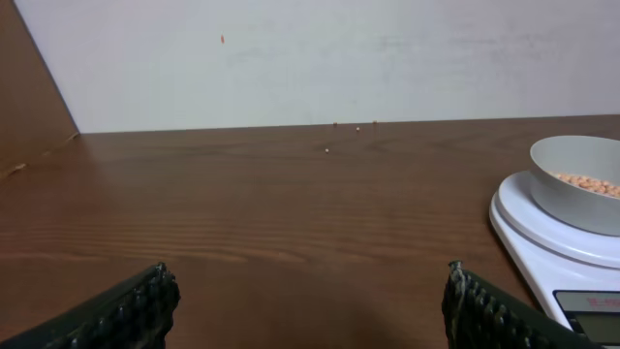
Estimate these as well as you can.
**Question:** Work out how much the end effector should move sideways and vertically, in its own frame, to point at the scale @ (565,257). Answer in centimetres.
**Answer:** Right 21.9 centimeters / down 11.0 centimeters.

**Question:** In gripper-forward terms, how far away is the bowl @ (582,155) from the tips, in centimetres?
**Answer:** 23.5 centimeters.

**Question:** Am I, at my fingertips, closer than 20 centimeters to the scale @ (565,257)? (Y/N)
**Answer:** N.

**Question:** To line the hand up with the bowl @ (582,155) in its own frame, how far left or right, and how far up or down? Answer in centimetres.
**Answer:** Right 28.7 centimeters / down 5.5 centimeters.

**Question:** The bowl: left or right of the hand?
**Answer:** Right.

